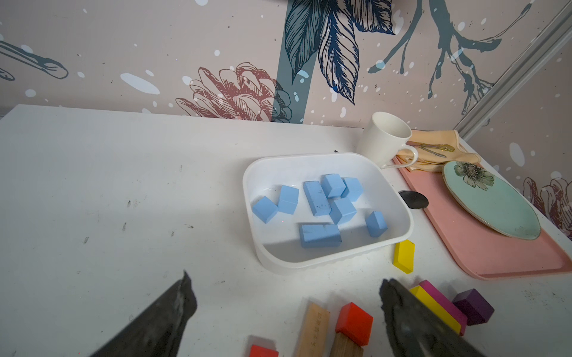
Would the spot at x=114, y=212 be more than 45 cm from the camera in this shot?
No.
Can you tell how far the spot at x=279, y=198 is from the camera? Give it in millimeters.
317 mm.
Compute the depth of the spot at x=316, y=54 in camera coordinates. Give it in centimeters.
44.4 cm.
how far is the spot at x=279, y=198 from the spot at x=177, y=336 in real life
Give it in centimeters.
23.8 cm.
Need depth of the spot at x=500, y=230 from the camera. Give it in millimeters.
380 mm.
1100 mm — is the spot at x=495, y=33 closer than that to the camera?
Yes.
